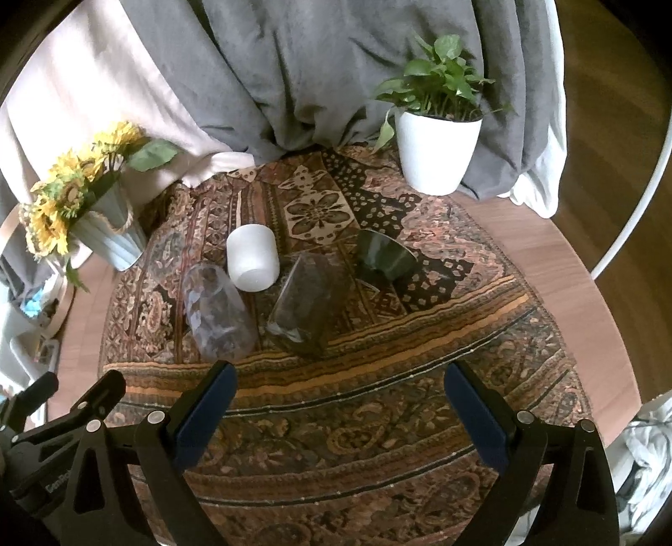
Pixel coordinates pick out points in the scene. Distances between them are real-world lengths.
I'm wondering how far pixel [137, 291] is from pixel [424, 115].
53.7 centimeters

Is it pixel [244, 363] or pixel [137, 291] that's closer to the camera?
Pixel [244, 363]

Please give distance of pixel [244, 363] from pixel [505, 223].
44.8 centimeters

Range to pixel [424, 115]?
28.5 centimeters

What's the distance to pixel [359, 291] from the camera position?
31.6 centimeters

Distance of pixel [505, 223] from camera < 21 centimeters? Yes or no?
No

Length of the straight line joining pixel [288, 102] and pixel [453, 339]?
46.3 centimeters

